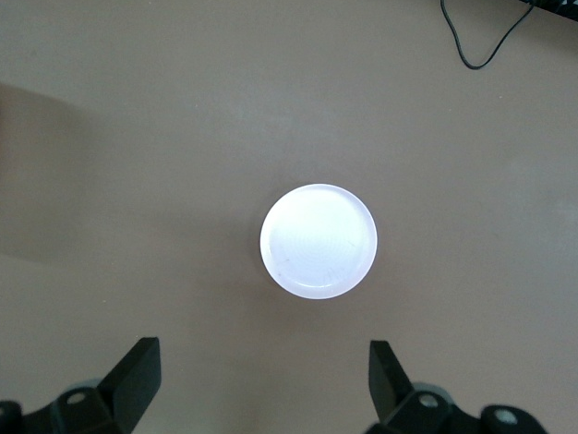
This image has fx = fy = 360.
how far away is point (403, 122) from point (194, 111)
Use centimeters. 33.0 cm
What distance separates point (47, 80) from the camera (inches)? 21.4 in
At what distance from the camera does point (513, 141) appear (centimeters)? 57.3 cm
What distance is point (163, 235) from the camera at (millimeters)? 576 mm
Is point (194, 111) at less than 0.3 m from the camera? no
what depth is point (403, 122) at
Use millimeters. 565 mm
